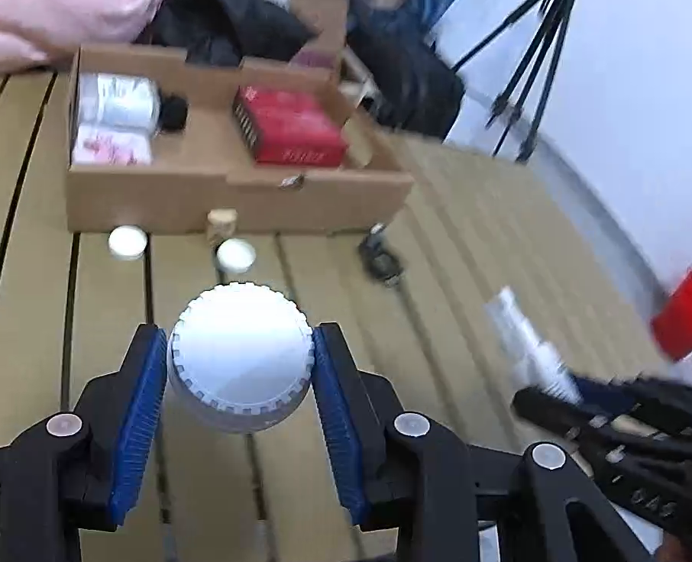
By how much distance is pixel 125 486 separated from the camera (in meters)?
0.068

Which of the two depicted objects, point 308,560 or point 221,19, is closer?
point 308,560

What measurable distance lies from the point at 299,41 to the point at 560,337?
0.479 meters

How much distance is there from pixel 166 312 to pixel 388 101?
486 millimetres

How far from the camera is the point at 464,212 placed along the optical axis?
594 mm

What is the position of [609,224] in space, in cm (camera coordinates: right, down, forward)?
(134.8, -22.6, 209.4)

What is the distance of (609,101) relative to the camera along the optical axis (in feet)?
5.915

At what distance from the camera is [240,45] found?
515mm

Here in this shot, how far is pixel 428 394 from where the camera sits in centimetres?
37.8

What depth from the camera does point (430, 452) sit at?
7.6 cm

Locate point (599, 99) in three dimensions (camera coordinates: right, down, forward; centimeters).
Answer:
(122.4, -75.9, 184.4)

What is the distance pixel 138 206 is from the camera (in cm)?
32.3

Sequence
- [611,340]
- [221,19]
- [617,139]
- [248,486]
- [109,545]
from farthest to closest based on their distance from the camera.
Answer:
[617,139], [611,340], [221,19], [248,486], [109,545]

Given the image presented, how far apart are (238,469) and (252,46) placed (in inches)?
18.78

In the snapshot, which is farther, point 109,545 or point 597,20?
point 597,20

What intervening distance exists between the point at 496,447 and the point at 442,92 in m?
0.710

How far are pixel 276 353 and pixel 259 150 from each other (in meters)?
0.371

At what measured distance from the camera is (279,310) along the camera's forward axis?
124 millimetres

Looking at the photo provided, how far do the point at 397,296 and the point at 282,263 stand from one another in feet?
0.369

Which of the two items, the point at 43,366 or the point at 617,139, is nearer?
the point at 43,366

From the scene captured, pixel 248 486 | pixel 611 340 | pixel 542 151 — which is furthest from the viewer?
pixel 542 151

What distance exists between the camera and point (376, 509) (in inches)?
2.81

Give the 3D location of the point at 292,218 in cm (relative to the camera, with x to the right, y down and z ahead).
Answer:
(-4.6, -5.4, 40.7)
